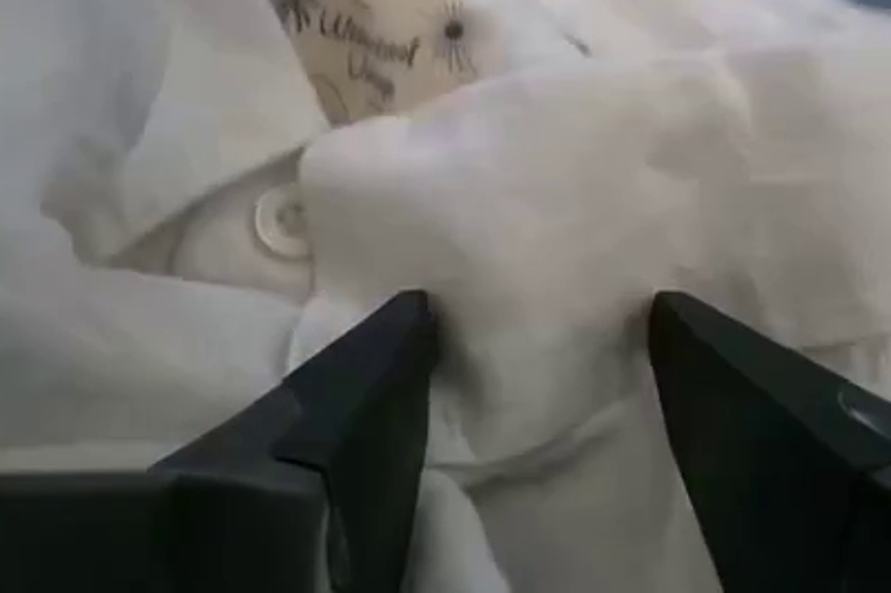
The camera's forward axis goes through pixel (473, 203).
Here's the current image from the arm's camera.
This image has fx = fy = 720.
Estimate the small white button's position minus the fingertip point, component-wise along the camera axes x right, y down, z forward, in millimetres. -> [-43, -15, 14]
